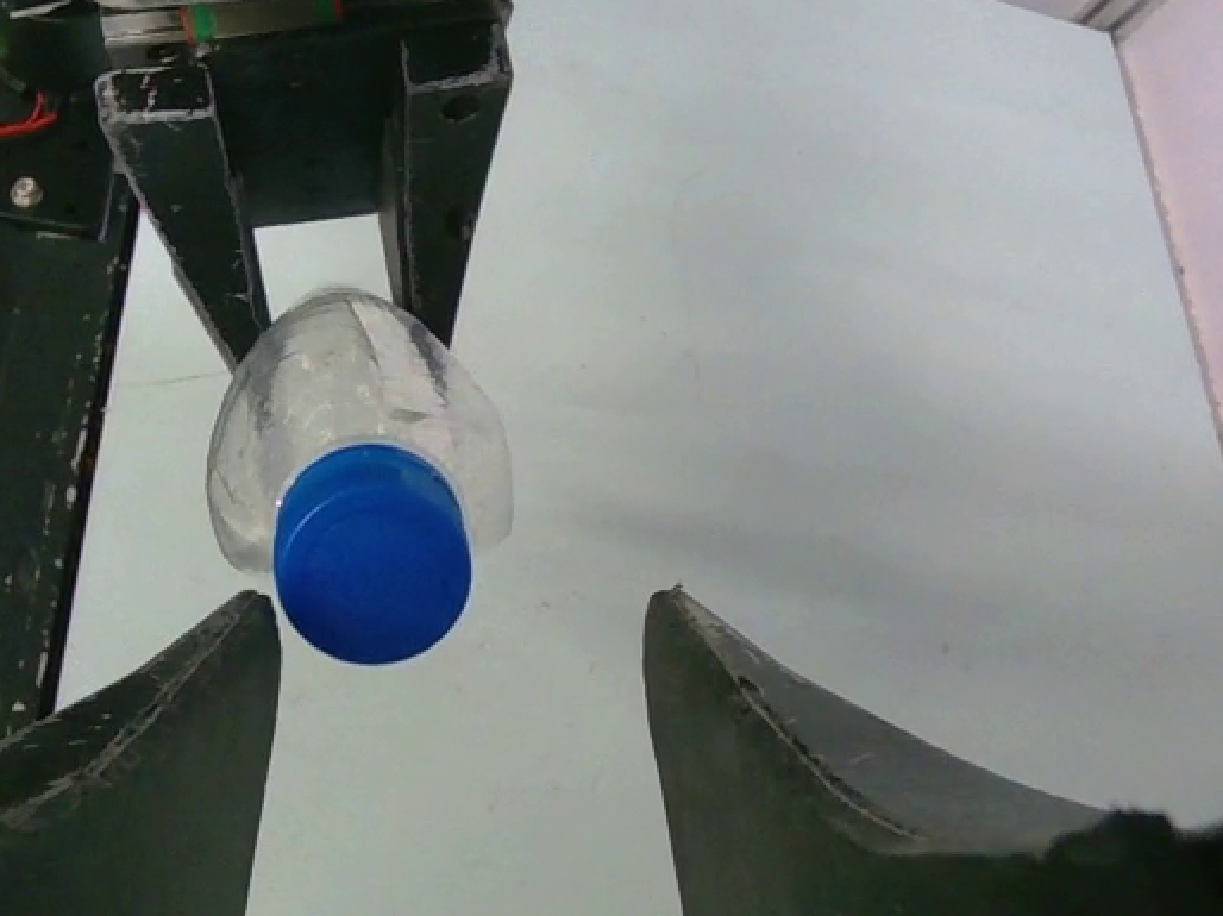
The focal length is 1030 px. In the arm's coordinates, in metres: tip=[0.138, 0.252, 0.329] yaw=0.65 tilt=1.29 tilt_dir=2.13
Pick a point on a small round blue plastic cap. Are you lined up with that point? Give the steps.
Small round blue plastic cap: at (374, 572)
Where the gripper would land if lowered vertically: (452, 617)
Gap right in the image: about -0.012 m
Gap up in the image: about 0.005 m
Image right, in the arm's axes = (cos(yaw), sin(yaw)) = (cos(0.65), sin(0.65)) = (0.796, 0.605)
Image up, in the arm's axes = (-sin(yaw), cos(yaw)) = (-0.605, 0.796)
Move = gap right * image right + gap up * image up = -0.012 * (0.796, 0.605) + 0.005 * (-0.605, 0.796) = (-0.013, -0.003) m
Goal = tip + move = (0.138, 0.252) + (-0.013, -0.003) = (0.125, 0.249) m
Distance to move = sqrt((-0.013)^2 + (-0.003)^2) = 0.013 m
Lined up (within 0.02 m)? 0.013 < 0.02, so yes
